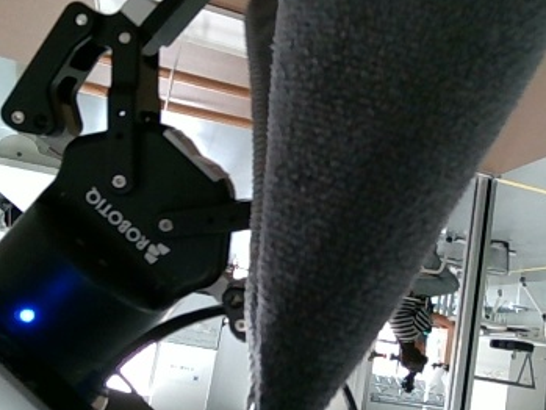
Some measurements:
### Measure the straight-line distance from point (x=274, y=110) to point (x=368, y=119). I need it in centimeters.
2

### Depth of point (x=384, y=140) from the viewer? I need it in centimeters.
10

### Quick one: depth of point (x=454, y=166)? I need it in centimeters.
11

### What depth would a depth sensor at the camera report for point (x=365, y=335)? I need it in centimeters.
12

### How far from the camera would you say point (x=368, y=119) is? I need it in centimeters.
10

